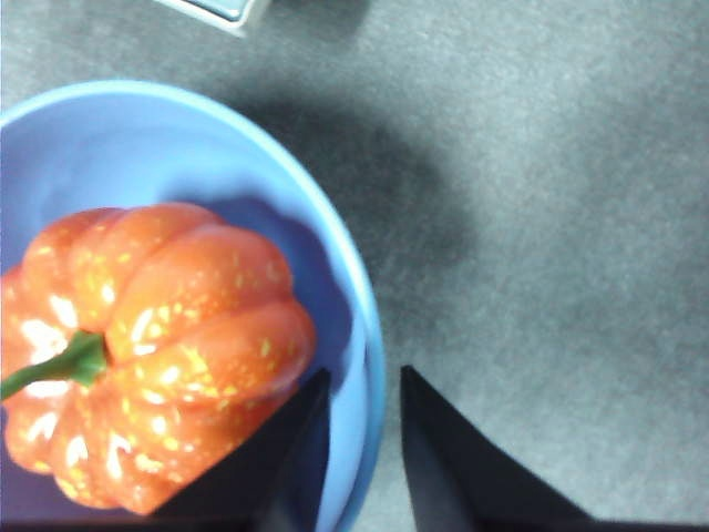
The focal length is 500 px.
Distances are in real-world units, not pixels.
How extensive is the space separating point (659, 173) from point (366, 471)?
0.368 feet

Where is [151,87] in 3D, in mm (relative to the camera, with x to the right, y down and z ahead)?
(-48, -40, 114)

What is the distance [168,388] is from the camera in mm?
111

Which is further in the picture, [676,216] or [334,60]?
[334,60]

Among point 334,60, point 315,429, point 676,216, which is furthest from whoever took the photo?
point 334,60

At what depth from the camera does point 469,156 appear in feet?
0.495

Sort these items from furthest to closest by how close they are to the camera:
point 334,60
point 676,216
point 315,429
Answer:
1. point 334,60
2. point 676,216
3. point 315,429

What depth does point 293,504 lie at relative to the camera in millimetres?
84

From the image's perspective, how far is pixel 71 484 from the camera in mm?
120

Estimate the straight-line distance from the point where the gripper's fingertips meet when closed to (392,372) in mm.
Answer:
36

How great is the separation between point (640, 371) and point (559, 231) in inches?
1.79

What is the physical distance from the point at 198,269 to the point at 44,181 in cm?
6.8

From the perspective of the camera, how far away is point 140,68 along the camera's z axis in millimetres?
177

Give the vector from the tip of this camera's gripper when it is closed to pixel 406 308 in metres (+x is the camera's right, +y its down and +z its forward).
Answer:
(0.012, -0.016, 0.033)

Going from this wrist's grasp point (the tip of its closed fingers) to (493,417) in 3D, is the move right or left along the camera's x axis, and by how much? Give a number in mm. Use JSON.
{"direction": "right", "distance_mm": 38}

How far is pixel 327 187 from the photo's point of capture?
16.1cm

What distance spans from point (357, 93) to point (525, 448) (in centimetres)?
12.0

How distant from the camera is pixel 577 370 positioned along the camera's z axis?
145 mm

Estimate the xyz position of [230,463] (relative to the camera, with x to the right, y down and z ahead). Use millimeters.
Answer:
(-21, 32, 80)

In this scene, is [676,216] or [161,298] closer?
[161,298]

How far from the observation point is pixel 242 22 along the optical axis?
121mm

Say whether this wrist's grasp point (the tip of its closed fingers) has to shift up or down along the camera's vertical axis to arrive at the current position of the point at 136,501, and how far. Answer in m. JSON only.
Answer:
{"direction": "down", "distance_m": 0.026}

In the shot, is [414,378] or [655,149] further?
[655,149]

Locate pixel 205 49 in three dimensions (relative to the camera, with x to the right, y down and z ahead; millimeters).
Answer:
(-54, -73, 171)

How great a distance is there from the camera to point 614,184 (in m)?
0.142

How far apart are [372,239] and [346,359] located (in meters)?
0.038

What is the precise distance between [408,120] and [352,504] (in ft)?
0.356
